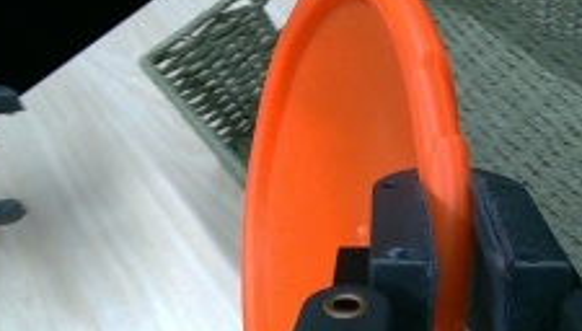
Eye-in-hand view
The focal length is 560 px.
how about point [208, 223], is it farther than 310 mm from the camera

Yep.

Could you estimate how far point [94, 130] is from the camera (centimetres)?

55 cm.

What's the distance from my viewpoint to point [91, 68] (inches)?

23 in.

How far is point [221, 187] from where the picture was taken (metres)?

0.46 m.

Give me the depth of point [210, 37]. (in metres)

0.39 m.

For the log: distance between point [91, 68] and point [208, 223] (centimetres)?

24 cm.

